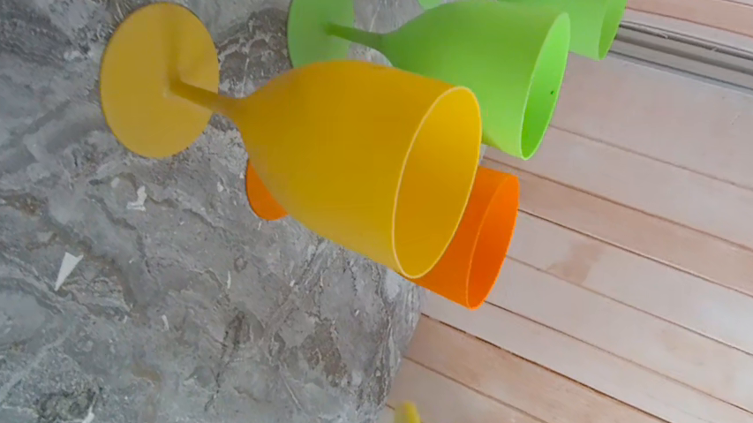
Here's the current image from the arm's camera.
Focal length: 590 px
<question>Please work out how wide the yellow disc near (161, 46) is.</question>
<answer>0.063 meters</answer>
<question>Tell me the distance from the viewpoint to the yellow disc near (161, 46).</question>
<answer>0.294 meters</answer>
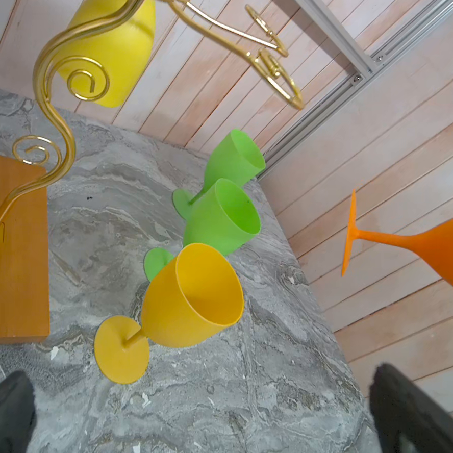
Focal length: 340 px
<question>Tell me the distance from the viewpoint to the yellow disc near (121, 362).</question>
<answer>0.392 meters</answer>
